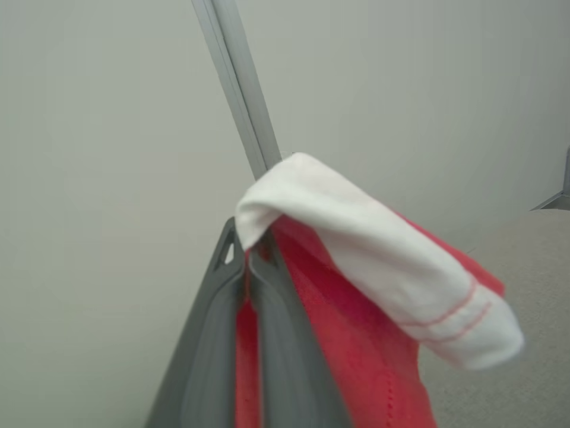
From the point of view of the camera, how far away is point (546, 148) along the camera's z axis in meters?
0.918

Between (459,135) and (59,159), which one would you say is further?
(459,135)

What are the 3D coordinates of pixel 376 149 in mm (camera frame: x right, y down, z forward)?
(201, -144, 667)

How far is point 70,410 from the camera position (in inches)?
22.37

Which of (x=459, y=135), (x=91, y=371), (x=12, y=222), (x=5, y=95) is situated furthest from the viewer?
(x=459, y=135)

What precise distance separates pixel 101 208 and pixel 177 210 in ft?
0.422

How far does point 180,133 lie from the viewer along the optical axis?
0.481 m

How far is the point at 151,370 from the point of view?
617mm

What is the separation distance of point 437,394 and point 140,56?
1.989 feet

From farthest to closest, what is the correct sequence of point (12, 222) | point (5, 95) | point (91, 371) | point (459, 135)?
point (459, 135) > point (91, 371) > point (12, 222) > point (5, 95)

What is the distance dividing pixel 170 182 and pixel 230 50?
0.252m

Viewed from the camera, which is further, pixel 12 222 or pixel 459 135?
pixel 459 135

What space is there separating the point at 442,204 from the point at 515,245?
29.8cm

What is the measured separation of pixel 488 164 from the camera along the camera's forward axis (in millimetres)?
834

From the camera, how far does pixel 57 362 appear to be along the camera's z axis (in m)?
0.523

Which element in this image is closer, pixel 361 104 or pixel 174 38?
pixel 174 38

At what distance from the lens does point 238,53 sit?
48.4 cm

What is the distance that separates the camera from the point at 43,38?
0.358 m

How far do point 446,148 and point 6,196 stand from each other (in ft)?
3.009

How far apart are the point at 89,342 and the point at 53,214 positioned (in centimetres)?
27.5

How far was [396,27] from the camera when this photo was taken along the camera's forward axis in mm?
583

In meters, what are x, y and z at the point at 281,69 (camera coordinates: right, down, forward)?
(-0.007, -0.264, 0.522)

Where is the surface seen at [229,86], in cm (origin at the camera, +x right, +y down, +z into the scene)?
(-9.8, -22.4, 49.4)
